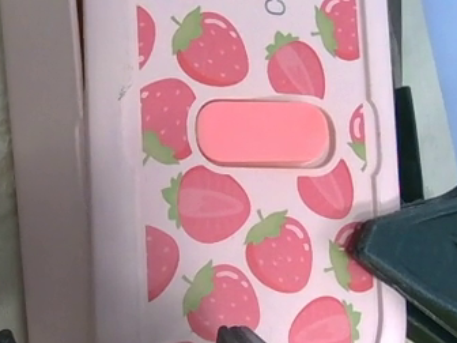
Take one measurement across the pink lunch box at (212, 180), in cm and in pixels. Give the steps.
True span ≈ 12.2 cm
Edges: (17, 193), (396, 168)
Span in pixels = sqrt((396 - 17)^2 + (193 - 168)^2) = 380 px
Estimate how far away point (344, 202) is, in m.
0.18
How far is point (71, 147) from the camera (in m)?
0.16
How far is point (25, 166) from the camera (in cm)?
18.4
